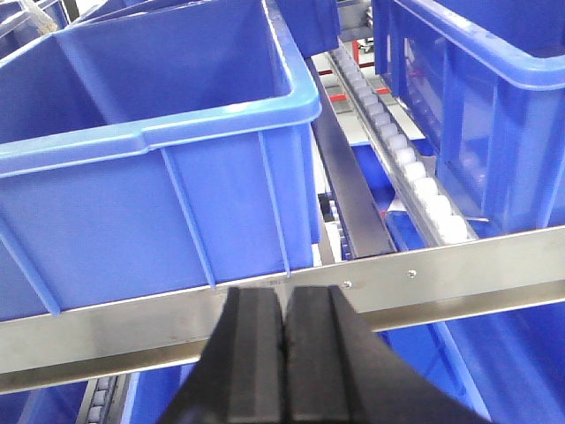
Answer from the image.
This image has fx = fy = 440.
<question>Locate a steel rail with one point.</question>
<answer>459,266</answer>
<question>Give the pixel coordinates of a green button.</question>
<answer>not in this picture</answer>
